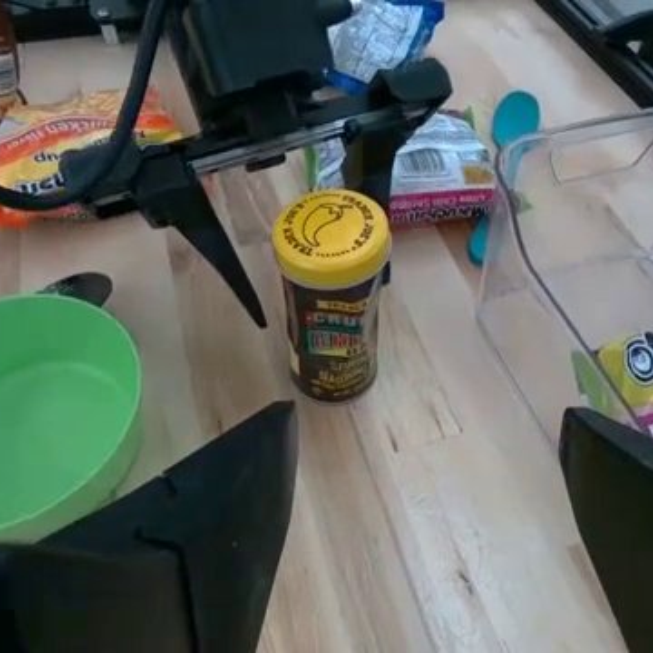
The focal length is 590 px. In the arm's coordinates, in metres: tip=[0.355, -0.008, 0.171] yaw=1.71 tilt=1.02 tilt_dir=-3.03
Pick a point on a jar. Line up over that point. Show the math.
Jar: at (332, 296)
Spot straight below the gripper: (381, 635)
Gap right in the image: about -0.026 m
Gap up in the image: about 0.111 m
Image right, in the arm's axes = (cos(yaw), sin(yaw)) = (cos(1.71), sin(1.71)) = (-0.139, 0.990)
Image up, in the arm's axes = (-sin(yaw), cos(yaw)) = (-0.990, -0.139)
Move = gap right * image right + gap up * image up = -0.026 * (-0.139, 0.990) + 0.111 * (-0.990, -0.139) = (-0.106, -0.041) m
New position = tip + move = (0.355, -0.008) + (-0.106, -0.041) = (0.249, -0.049) m
Length of the move = sqrt((-0.106)^2 + (-0.041)^2) = 0.114 m
Already lined up (within 0.02 m)? 0.114 >= 0.02, so no
